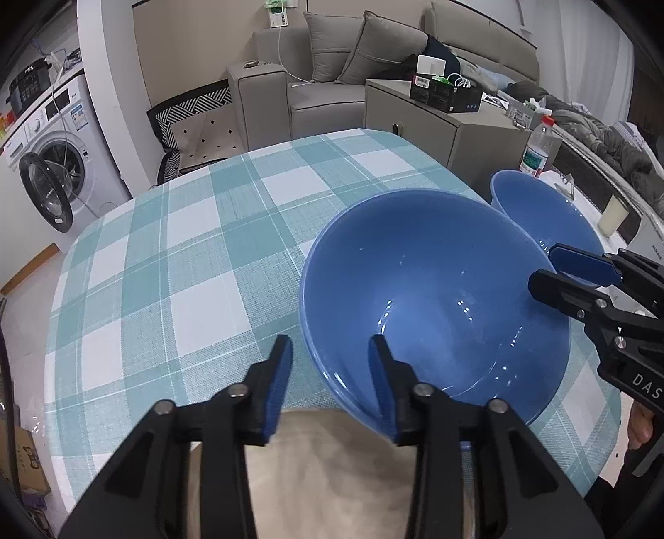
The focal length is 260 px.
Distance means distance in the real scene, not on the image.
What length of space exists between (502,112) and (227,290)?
0.94m

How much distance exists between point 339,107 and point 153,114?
1143mm

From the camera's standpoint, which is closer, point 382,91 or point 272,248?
point 272,248

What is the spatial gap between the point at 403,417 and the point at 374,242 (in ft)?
0.42

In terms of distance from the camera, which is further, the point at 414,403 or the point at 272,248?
the point at 272,248

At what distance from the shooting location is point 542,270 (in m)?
0.12

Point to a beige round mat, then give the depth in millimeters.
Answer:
(332, 476), 136 millimeters

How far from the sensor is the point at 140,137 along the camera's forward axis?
87.9 centimetres

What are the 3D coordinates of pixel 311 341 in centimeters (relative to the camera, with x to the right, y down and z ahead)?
(-0.9, 3.1, 11.7)

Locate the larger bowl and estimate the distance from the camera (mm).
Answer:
[436, 299], 192 mm

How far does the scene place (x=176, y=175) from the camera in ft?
3.94

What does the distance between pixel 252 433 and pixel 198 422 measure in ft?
0.07

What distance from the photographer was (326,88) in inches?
39.64

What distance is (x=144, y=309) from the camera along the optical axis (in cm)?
22.2

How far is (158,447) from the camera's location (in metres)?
0.04

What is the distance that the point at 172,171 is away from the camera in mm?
1219

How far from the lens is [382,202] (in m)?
0.17

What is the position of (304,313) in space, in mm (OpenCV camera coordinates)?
(-13, 18, 124)

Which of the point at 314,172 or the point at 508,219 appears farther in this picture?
the point at 314,172
